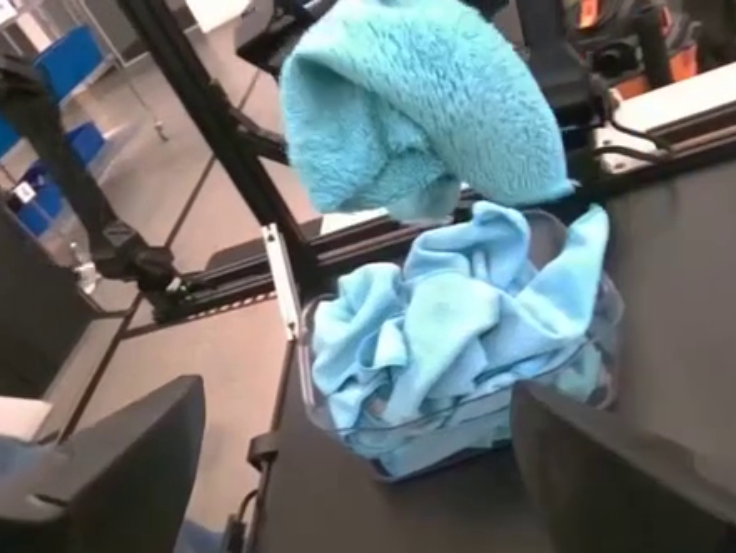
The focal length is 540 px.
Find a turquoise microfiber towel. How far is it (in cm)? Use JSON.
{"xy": [396, 69], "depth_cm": 23.8}
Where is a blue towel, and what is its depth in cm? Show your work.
Position in the image: (444, 328)
Endpoints: (328, 404), (601, 264)
Size in pixels = √((601 - 328)² + (404 - 264)²) = 307 px
Actual size ≈ 24.6 cm
Depth = focal length × actual size / size in pixels = 540 × 24.6 / 307 = 43.3 cm
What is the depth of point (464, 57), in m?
0.234
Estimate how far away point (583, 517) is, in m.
0.083
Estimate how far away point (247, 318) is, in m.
2.276
